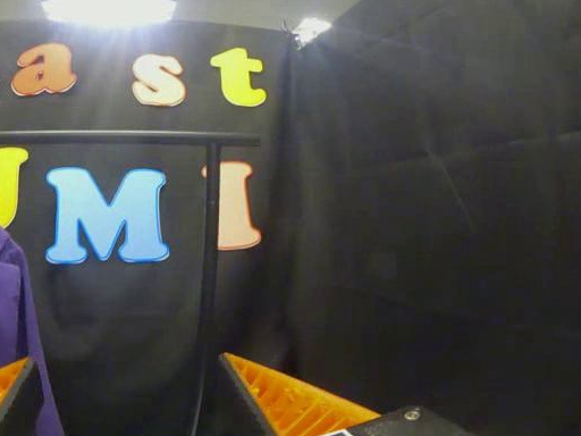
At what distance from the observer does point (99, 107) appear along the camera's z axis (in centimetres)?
103.5

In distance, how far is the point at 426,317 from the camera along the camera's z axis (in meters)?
0.770

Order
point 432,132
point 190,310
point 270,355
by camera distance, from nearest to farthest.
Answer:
point 432,132
point 190,310
point 270,355

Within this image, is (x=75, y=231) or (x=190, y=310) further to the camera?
(x=190, y=310)

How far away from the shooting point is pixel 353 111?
1.069 metres

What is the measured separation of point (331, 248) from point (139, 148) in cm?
71.1

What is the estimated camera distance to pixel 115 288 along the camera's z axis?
0.961 m

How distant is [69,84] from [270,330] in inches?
47.29

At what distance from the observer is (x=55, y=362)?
2.687 feet

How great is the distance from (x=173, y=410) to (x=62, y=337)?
1.471 feet

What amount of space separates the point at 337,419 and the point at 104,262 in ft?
3.361

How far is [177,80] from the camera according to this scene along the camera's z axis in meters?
1.180

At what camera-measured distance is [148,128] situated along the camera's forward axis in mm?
1104

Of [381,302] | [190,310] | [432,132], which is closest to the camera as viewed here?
[432,132]

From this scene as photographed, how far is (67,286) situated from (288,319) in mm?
726

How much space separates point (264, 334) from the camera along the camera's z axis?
4.015 feet

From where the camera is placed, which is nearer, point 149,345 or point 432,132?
point 432,132

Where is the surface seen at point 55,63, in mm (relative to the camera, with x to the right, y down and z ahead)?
(-774, -637, 976)

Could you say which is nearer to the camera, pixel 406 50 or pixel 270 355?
pixel 406 50

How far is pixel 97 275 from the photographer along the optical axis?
941 millimetres

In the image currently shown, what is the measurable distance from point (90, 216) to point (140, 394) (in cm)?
65.5

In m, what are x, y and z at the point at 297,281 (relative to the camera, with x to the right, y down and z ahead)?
(0.034, 0.232, 1.209)

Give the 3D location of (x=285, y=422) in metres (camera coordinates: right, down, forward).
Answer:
(0.007, 0.076, 0.106)
